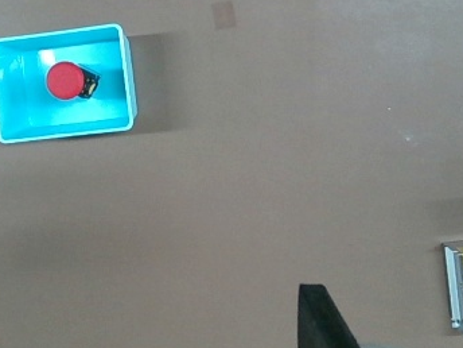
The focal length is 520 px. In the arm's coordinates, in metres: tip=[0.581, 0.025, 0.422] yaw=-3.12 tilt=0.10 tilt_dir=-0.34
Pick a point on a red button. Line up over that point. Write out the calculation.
Red button: pixel (66, 78)
Spot straight below the gripper: (208, 136)
Gap right in the image ≈ -0.137 m
Gap up in the image ≈ 0.069 m
Image right, in the arm's axes = (cos(yaw), sin(yaw)) = (cos(-3.12), sin(-3.12)) = (-1.000, -0.022)
Image up, in the arm's axes = (-sin(yaw), cos(yaw)) = (0.022, -1.000)
Move = gap right × image right + gap up × image up = -0.137 × (-1.000, -0.022) + 0.069 × (0.022, -1.000) = (0.139, -0.066) m
Target = tip + move = (0.581, 0.025) + (0.139, -0.066) = (0.720, -0.041) m
Distance to move = √(0.139² + (-0.066)²) = 0.154 m
Lined up to begin with (within 0.02 m)? 0.154 ≥ 0.02, so no
